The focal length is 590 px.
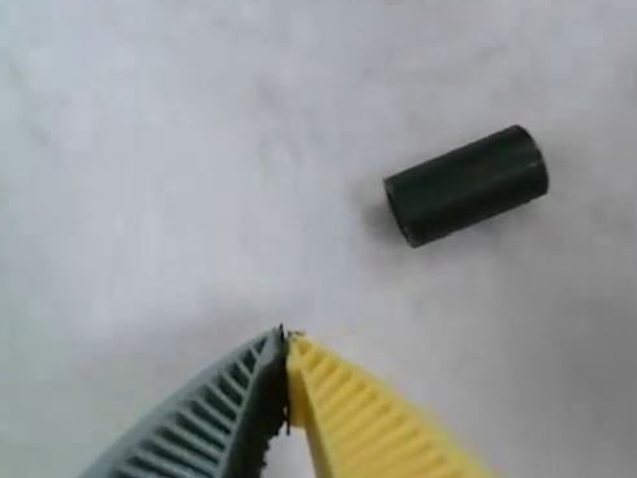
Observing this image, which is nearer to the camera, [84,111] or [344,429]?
[344,429]

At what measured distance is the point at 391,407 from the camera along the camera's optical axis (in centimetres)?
9.8

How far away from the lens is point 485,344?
13.9cm

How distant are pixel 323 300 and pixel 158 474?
67 mm

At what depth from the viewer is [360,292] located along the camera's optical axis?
144 mm

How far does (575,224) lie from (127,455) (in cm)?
11.1

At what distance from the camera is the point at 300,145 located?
0.503ft

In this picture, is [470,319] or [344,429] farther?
[470,319]

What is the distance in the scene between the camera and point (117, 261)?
15.2 cm

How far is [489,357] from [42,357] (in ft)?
0.36

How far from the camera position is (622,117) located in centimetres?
14.6

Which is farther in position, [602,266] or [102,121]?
[102,121]

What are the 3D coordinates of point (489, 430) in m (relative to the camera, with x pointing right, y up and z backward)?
(0.039, -0.044, -0.135)

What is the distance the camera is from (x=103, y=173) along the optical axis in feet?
0.52

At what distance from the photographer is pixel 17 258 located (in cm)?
15.6

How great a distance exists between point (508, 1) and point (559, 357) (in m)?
0.09

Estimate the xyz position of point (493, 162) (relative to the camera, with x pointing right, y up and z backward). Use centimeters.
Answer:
(4.0, 1.7, -13.3)

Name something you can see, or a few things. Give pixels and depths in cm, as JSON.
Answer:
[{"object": "sleeve", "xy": [465, 182], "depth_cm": 13.3}]
